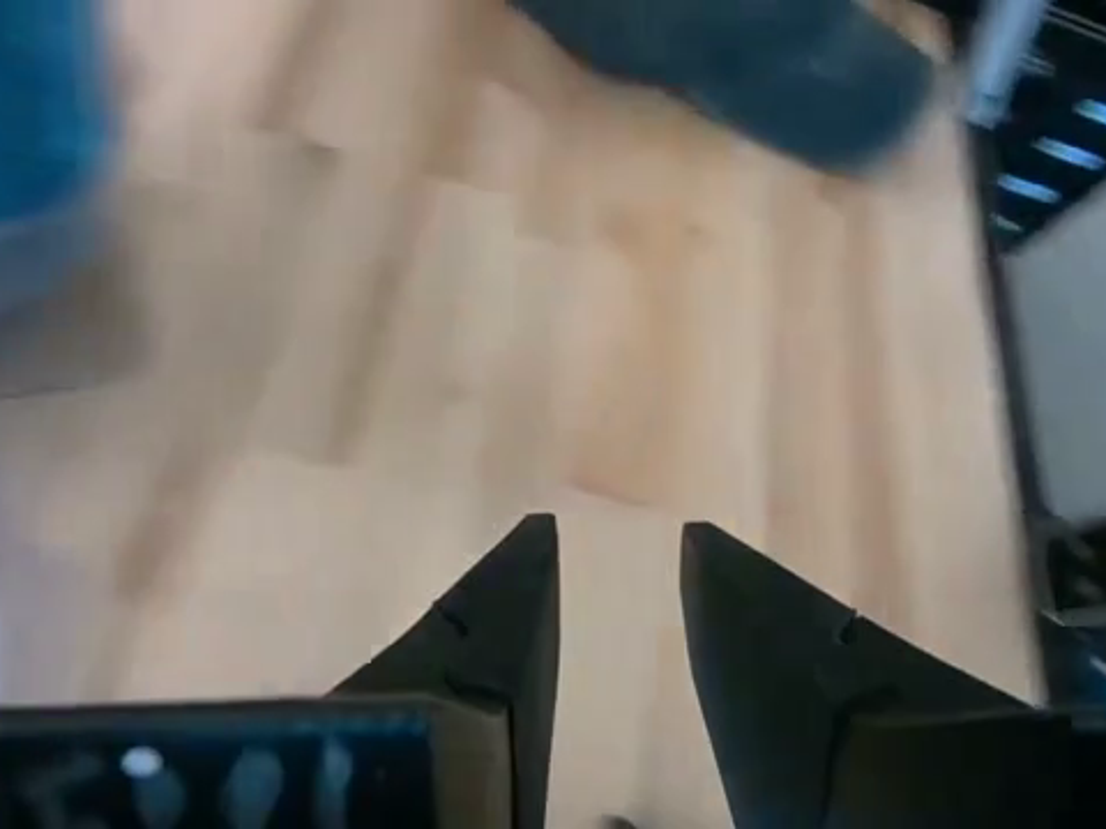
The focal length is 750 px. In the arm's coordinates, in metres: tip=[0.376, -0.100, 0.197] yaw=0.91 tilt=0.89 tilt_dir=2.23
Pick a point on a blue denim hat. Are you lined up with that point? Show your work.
Blue denim hat: pixel (793, 67)
Spot straight below the gripper: (439, 716)
Gap right in the image ≈ 0.158 m
Gap up in the image ≈ 0.328 m
Image right, in the arm's axes = (cos(yaw), sin(yaw)) = (cos(0.91), sin(0.91)) = (0.614, 0.790)
Image up, in the arm's axes = (-sin(yaw), cos(yaw)) = (-0.790, 0.614)
Move = gap right × image right + gap up × image up = 0.158 × (0.614, 0.790) + 0.328 × (-0.790, 0.614) = (-0.162, 0.326) m
New position = tip + move = (0.376, -0.100) + (-0.162, 0.326) = (0.214, 0.226) m
Length of the move = √((-0.162)² + 0.326²) = 0.364 m
Lined up (within 0.02 m)? 0.364 ≥ 0.02, so no
